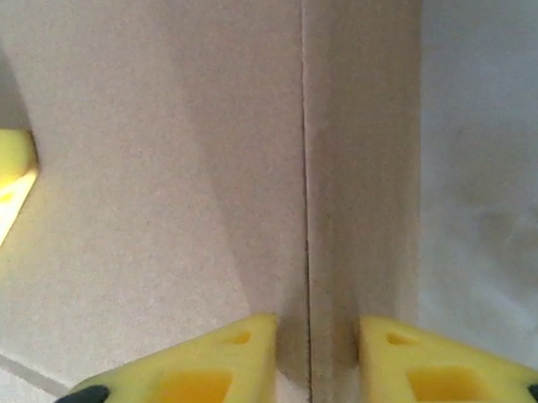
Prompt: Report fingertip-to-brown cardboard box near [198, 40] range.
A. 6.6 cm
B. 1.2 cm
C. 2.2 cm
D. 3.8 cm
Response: A

